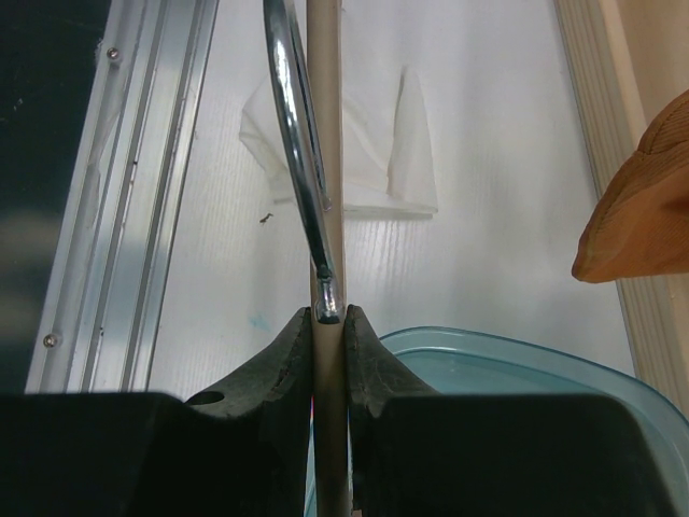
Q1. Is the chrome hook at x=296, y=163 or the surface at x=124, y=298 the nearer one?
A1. chrome hook at x=296, y=163

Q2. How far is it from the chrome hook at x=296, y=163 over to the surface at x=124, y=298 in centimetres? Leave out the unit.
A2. 28.8

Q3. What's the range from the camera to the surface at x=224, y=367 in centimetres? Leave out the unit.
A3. 33.5

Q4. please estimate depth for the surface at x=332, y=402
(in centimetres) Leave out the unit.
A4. 11.8

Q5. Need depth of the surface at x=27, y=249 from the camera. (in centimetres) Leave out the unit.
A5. 33.3

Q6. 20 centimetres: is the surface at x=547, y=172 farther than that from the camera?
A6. Yes

